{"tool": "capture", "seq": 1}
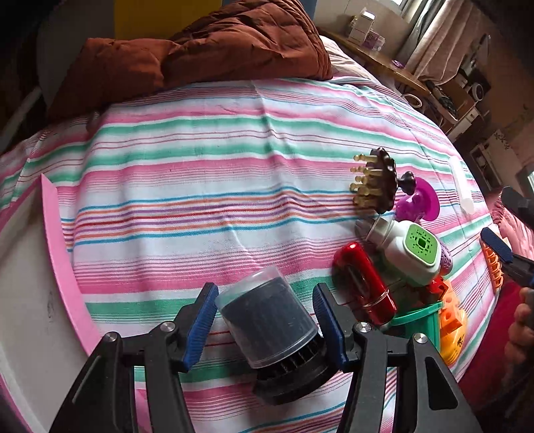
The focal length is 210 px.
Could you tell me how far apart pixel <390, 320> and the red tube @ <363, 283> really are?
~4.1 cm

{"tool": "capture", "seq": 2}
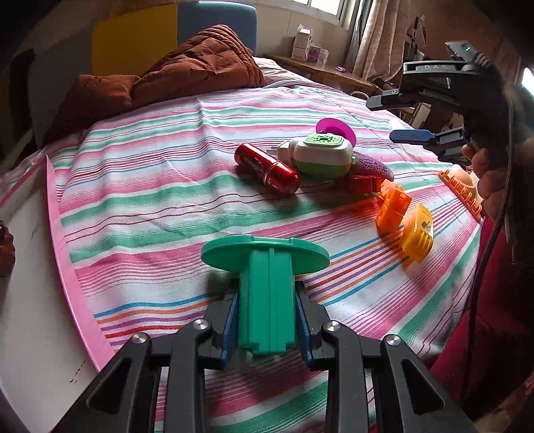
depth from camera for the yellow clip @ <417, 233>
~14.2 cm

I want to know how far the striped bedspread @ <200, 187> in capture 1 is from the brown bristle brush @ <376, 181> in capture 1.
~15.2 cm

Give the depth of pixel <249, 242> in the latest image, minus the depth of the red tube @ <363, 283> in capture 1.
-3.8 cm

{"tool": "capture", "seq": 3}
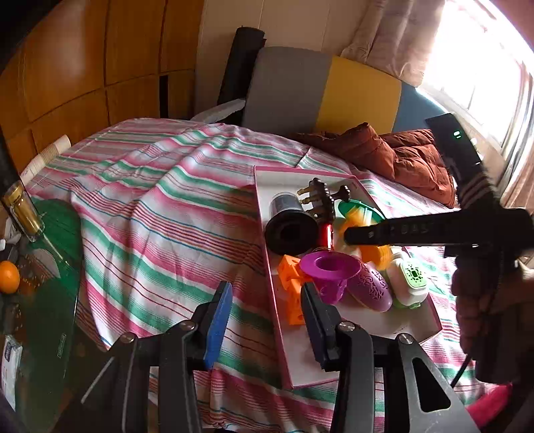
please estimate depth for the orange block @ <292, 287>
~16.4 cm

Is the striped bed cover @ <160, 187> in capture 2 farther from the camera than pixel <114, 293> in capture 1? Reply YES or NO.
YES

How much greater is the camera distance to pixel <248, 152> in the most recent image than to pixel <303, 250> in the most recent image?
~18.9 cm

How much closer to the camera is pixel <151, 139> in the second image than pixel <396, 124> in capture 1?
8.3 cm

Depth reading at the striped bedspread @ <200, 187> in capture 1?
~16.0 cm

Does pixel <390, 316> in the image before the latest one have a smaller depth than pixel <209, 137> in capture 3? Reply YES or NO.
YES

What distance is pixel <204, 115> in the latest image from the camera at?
~66.8 cm

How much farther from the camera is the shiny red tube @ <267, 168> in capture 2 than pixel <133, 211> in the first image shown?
4.0 cm

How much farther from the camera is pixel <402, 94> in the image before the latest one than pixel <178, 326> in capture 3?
4.8 cm

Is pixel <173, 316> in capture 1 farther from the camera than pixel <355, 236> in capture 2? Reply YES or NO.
NO

